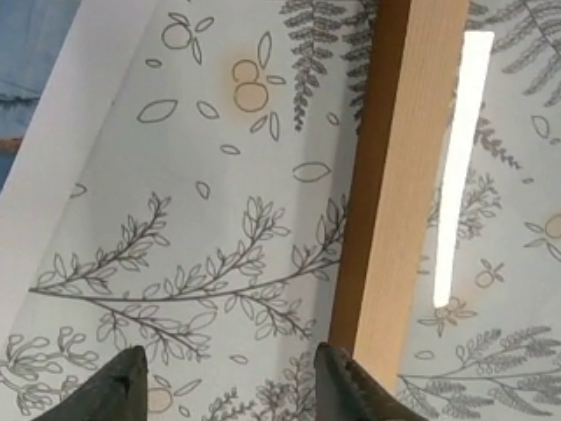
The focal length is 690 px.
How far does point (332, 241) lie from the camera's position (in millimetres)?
201

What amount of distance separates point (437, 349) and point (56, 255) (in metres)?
0.122

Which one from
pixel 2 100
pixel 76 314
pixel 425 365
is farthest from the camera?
pixel 425 365

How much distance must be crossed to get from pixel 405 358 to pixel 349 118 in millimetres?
81

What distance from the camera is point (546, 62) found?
0.658ft

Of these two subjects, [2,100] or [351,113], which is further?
[351,113]

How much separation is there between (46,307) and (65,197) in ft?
0.106

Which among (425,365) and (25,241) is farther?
(425,365)

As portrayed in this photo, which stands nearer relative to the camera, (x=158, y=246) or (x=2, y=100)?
(x=2, y=100)

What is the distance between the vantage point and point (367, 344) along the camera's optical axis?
0.190 meters

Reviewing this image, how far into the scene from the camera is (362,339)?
19.0cm

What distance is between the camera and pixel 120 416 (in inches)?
4.14

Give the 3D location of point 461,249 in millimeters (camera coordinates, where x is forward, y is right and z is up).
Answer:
(212, 55, -12)

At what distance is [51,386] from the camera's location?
0.192m

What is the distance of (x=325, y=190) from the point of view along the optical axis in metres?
0.196

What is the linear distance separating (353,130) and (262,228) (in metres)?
0.037

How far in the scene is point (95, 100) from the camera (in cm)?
17.2

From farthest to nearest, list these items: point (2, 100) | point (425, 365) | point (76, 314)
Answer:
point (425, 365), point (76, 314), point (2, 100)

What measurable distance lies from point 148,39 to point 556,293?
0.151m

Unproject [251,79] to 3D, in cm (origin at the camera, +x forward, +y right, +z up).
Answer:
(18.1, -0.8, 3.3)

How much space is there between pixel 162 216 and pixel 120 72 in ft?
0.128

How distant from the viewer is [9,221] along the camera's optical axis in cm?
17.5

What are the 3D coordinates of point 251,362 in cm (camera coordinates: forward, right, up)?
(20.7, -0.9, -4.6)
